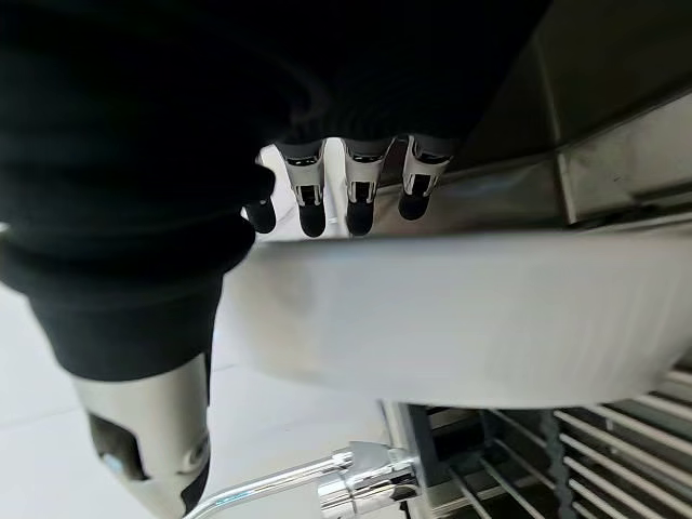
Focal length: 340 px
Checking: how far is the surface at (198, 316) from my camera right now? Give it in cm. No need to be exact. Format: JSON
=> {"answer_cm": 6}
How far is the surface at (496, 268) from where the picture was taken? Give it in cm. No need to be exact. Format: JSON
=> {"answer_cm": 9}
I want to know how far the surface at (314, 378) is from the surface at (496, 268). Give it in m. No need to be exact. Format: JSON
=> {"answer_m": 0.08}
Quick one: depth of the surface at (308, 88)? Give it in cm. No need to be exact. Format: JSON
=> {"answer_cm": 6}
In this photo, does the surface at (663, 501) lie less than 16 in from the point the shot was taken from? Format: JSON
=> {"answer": true}
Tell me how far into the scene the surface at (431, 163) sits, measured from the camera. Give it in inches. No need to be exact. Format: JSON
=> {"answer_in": 5}
